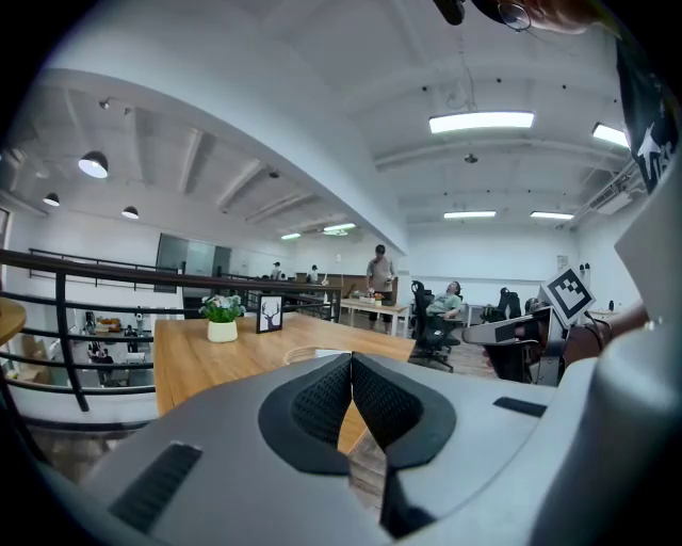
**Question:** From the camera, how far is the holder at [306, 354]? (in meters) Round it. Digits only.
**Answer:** 0.5

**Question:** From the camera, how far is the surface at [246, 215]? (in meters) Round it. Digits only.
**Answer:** 5.6

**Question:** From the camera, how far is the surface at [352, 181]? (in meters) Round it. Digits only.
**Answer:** 2.3

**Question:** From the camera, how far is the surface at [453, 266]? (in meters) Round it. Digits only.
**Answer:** 4.4

